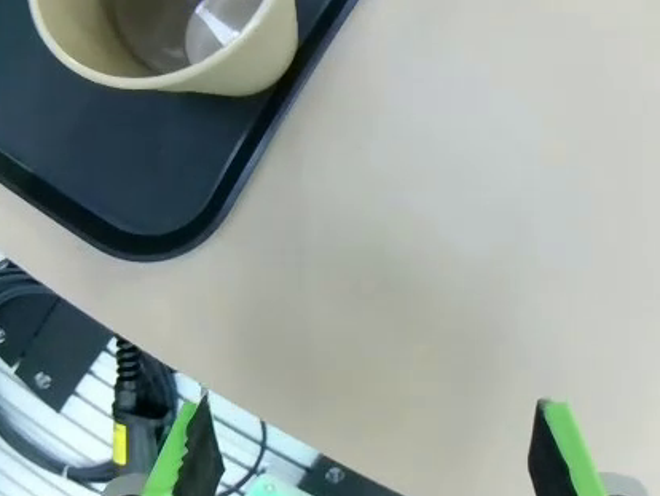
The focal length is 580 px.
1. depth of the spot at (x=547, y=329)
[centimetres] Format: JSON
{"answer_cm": 34}
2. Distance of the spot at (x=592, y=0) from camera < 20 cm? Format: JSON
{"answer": false}
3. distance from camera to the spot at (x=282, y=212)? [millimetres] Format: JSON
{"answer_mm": 329}
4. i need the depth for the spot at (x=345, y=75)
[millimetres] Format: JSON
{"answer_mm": 315}
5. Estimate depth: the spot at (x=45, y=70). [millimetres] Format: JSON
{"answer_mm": 315}
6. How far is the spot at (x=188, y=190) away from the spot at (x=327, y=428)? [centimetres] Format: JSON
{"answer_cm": 17}
